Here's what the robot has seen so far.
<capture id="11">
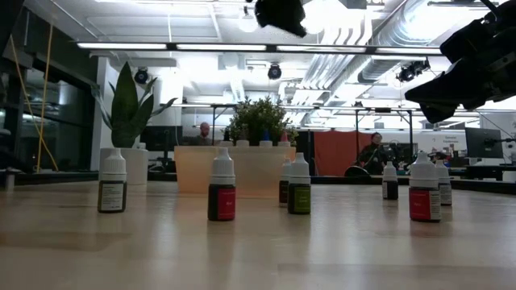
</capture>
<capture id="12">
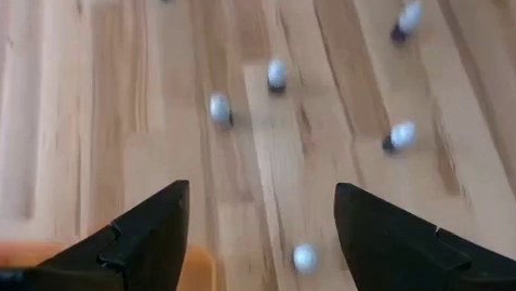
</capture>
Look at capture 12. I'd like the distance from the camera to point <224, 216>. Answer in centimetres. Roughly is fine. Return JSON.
{"value_cm": 32}
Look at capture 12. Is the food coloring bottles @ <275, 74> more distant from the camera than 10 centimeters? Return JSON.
{"value": true}
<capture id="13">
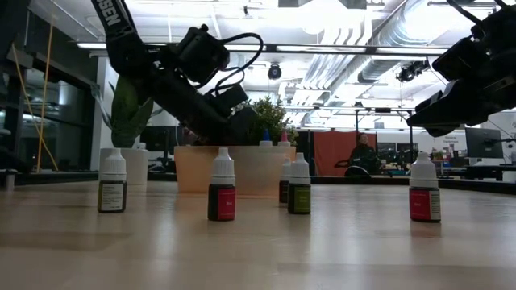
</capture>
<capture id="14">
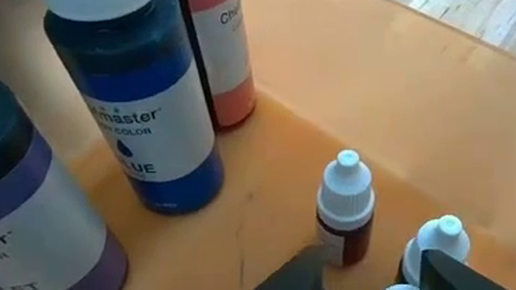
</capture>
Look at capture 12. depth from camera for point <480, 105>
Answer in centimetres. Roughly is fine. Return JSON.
{"value_cm": 35}
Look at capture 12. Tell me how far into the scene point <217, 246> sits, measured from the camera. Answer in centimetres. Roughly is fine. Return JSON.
{"value_cm": 31}
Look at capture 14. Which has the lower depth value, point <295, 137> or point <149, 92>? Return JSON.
{"value": "point <149, 92>"}
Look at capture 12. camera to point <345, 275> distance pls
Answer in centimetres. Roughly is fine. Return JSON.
{"value_cm": 31}
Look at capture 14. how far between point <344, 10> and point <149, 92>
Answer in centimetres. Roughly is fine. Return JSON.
{"value_cm": 16}
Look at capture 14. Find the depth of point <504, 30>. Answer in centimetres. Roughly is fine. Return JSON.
{"value_cm": 24}
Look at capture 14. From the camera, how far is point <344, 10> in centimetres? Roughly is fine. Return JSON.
{"value_cm": 26}
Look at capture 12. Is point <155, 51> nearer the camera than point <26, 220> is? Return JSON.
{"value": false}
